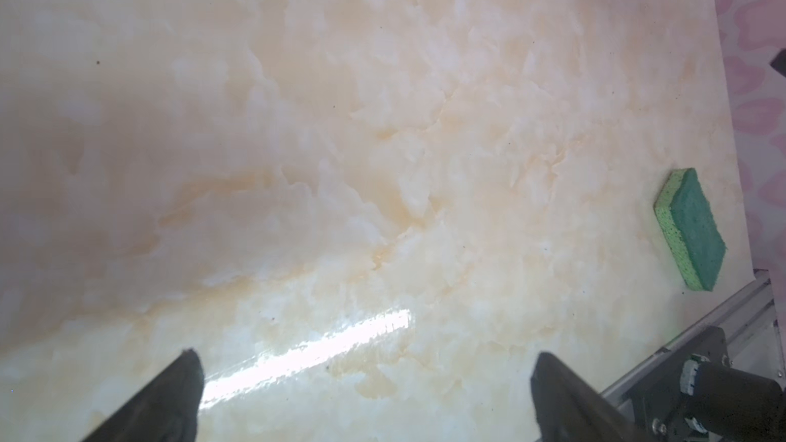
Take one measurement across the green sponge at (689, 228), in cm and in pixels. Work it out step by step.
True span ≈ 12.9 cm
Edges: (669, 176), (713, 287)
Span in the image = √((713 - 669)² + (287 - 176)²) = 119 px
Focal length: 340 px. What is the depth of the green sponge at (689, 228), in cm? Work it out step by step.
Depth = focal length × true span / span in the image = 340 × 12.9 / 119 = 36.9 cm
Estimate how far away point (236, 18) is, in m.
0.185
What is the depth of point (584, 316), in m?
0.306
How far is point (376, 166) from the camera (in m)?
0.219
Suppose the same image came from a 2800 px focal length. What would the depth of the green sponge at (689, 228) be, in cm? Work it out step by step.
Depth = focal length × true span / span in the image = 2800 × 12.9 / 119 = 303.5 cm
